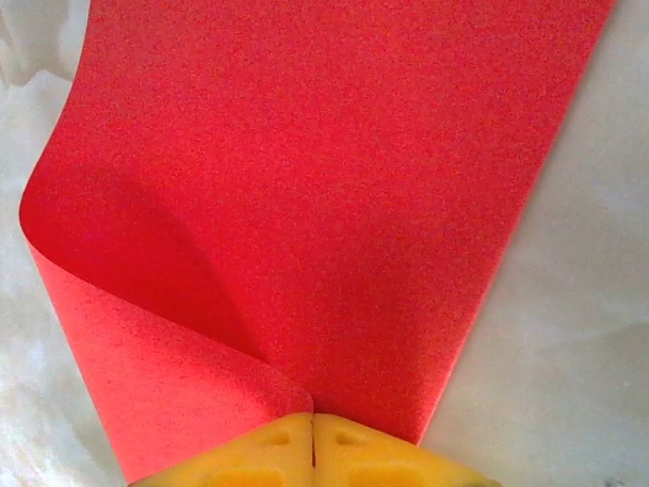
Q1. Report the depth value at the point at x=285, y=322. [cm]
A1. 9 centimeters

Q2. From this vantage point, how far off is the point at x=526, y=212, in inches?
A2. 3 inches

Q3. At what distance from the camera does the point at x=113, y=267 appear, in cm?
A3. 11 centimeters

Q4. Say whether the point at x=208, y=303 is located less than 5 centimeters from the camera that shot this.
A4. no

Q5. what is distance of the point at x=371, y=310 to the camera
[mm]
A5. 81 millimeters

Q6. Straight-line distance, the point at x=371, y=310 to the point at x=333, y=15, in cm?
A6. 5 centimeters

